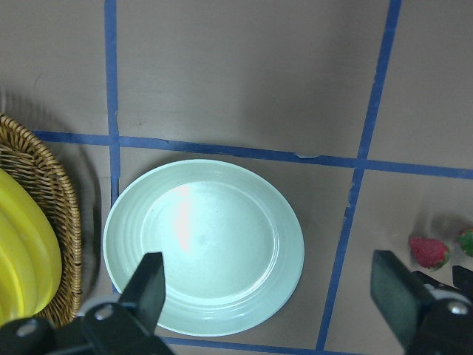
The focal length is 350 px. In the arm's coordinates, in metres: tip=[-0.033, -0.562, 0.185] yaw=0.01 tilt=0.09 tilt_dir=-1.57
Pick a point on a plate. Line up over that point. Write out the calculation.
Plate: pixel (225, 231)
Going straight down, the gripper lands at: (258, 160)
Gap right in the image ≈ -0.033 m
Gap up in the image ≈ -0.073 m
Image right, in the arm's axes = (cos(yaw), sin(yaw)) = (cos(0.01), sin(0.01)) = (1.000, 0.010)
Image up, in the arm's axes = (-sin(yaw), cos(yaw)) = (-0.010, 1.000)
Move = gap right × image right + gap up × image up = -0.033 × (1.000, 0.010) + (-0.073) × (-0.010, 1.000) = (-0.032, -0.073) m
New position = tip + move = (-0.033, -0.562) + (-0.032, -0.073) = (-0.065, -0.635) m
Length of the move = √((-0.032)² + (-0.073)²) = 0.080 m
Lined up before the move (within 0.02 m)? 0.080 ≥ 0.02, so no
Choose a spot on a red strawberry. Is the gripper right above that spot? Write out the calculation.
Red strawberry: pixel (431, 253)
Going straight down, the gripper lands at: (258, 160)
Gap right in the image ≈ 0.169 m
Gap up in the image ≈ -0.090 m
Image right, in the arm's axes = (cos(yaw), sin(yaw)) = (cos(0.01), sin(0.01)) = (1.000, 0.010)
Image up, in the arm's axes = (-sin(yaw), cos(yaw)) = (-0.010, 1.000)
Move = gap right × image right + gap up × image up = 0.169 × (1.000, 0.010) + (-0.090) × (-0.010, 1.000) = (0.170, -0.088) m
New position = tip + move = (-0.033, -0.562) + (0.170, -0.088) = (0.137, -0.650) m
Length of the move = √(0.170² + (-0.088)²) = 0.191 m
Lined up (within 0.02 m)? 0.191 ≥ 0.02, so no
